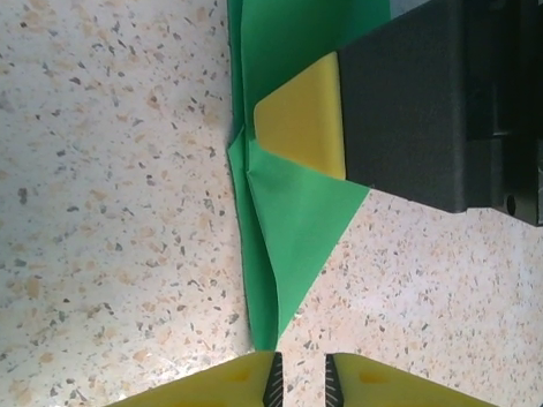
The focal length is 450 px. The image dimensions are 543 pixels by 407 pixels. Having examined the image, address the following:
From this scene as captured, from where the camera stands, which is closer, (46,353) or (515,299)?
(46,353)

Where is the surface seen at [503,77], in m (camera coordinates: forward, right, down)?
(0.119, 0.063, -0.034)

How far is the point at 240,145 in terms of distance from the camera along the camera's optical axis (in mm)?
161

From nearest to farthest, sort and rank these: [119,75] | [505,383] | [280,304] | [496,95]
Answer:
[496,95]
[119,75]
[280,304]
[505,383]

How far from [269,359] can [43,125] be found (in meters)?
0.091

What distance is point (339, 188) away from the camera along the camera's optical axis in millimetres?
188

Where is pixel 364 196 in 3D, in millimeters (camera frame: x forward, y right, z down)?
(198, 42, -3)

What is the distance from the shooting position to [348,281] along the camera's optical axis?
19.4 centimetres

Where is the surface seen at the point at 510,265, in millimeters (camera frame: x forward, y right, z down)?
(282, 156, 41)

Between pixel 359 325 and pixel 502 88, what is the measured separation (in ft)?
0.390

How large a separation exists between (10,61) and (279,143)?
7.6 cm

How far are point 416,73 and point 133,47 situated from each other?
0.086 meters

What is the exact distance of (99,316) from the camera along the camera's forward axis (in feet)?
0.438

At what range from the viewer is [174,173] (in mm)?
149

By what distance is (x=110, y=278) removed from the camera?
13.6 centimetres

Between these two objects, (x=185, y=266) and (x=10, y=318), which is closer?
(x=10, y=318)

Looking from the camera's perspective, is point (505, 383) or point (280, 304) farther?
point (505, 383)

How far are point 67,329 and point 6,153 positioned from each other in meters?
0.050

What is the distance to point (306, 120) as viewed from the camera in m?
0.130

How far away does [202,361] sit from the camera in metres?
0.152

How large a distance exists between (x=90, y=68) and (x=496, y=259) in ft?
0.818

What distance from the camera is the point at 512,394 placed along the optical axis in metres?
0.280

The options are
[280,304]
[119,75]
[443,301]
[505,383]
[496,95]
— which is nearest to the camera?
[496,95]
